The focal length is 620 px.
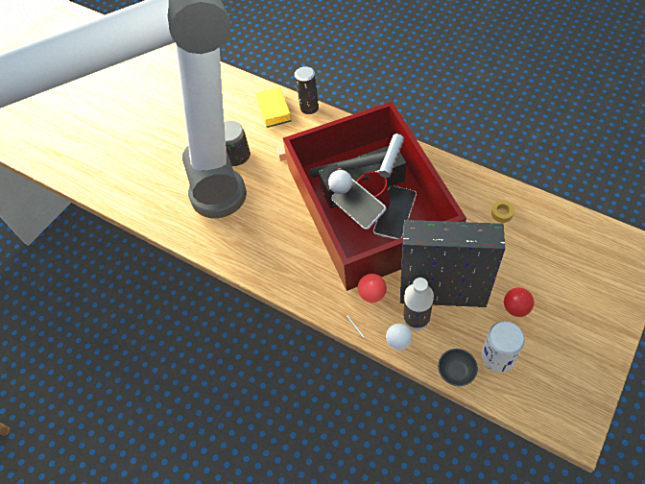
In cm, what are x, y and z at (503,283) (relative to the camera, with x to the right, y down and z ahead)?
(42.1, 9.7, 141.0)

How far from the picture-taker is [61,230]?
2.440m

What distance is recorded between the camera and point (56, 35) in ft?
3.689

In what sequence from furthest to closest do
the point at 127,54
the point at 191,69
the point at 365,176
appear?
the point at 365,176 > the point at 191,69 > the point at 127,54

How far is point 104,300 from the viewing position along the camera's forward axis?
226.2 centimetres

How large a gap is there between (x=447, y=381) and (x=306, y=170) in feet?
2.202

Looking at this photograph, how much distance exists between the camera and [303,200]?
1579mm

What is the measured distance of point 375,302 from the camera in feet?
4.545

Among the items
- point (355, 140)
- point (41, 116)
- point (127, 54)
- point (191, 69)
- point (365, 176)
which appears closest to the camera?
point (127, 54)

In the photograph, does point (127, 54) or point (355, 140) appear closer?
point (127, 54)

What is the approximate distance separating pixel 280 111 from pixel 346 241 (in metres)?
0.447

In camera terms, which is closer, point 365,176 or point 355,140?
point 365,176

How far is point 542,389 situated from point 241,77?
1.206m

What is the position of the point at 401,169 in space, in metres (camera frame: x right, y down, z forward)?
(0.199, -0.182, 1.537)

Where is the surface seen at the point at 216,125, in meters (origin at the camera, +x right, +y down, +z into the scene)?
(-0.229, -0.254, 1.360)

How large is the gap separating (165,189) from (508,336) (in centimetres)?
94.3

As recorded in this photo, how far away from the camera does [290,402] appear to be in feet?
6.562

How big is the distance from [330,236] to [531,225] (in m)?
0.509

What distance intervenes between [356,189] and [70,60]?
2.164 ft

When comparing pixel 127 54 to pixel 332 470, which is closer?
pixel 127 54

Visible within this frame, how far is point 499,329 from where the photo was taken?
4.047 ft

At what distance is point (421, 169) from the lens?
1508mm

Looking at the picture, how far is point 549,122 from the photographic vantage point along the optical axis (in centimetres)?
254.3
